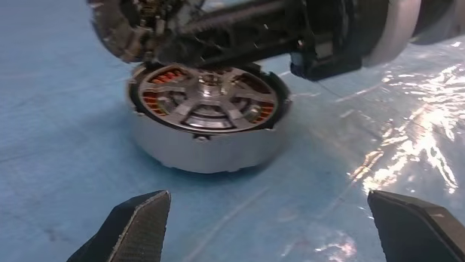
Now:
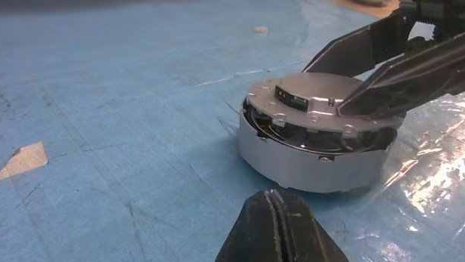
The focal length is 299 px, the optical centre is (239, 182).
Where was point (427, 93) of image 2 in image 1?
moved
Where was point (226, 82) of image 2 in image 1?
hidden
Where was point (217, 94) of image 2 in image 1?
hidden
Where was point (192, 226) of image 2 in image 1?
hidden
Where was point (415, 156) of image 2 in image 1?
[380, 147]
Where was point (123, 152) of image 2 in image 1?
[46, 161]
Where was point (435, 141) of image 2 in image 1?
[400, 129]
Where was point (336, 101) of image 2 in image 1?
moved
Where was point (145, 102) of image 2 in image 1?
[77, 96]
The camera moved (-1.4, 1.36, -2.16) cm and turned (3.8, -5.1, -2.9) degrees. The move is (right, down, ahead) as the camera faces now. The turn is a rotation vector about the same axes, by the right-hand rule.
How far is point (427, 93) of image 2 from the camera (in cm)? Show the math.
Match in image 1: it moved, so can't triangulate
Estimated depth ~ 13.8 cm
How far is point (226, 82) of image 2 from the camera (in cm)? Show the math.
Match in image 1: hidden, so can't triangulate
Estimated depth ~ 26.7 cm
